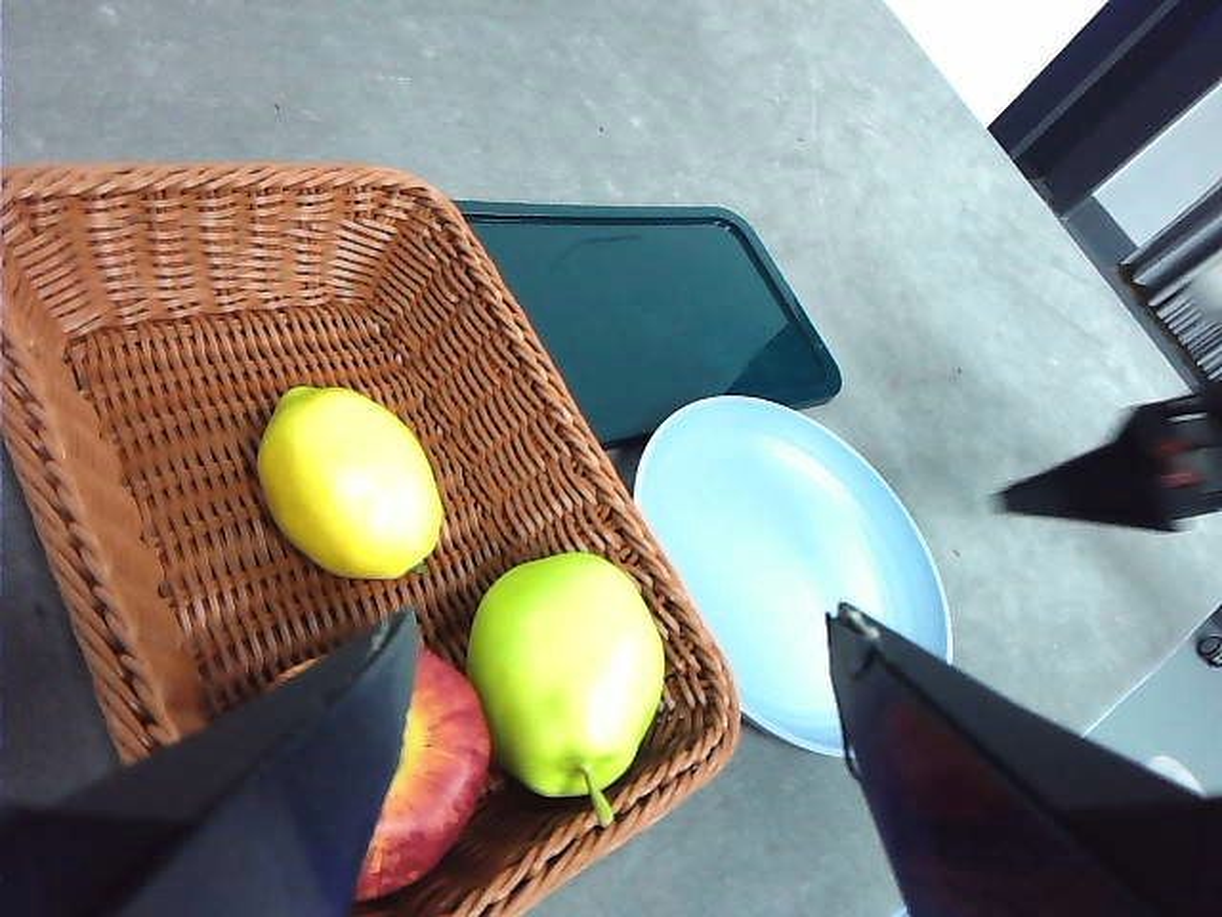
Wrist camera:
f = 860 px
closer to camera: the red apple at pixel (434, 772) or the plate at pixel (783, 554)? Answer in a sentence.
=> Between the plate at pixel (783, 554) and the red apple at pixel (434, 772), the nearer to the camera turns out to be the red apple.
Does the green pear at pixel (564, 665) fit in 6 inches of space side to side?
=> yes
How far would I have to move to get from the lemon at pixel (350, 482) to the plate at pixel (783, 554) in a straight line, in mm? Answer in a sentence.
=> As the crow flies, the lemon at pixel (350, 482) to the plate at pixel (783, 554) is 260 millimeters.
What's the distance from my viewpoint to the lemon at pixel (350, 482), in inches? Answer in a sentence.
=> Looking through the camera, the lemon at pixel (350, 482) is about 11.8 inches away.
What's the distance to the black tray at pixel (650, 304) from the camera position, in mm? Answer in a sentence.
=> The camera sees the black tray at pixel (650, 304) at a depth of 527 millimeters.
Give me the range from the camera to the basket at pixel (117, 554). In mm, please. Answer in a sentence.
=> The basket at pixel (117, 554) appears at a camera distance of 262 millimeters.
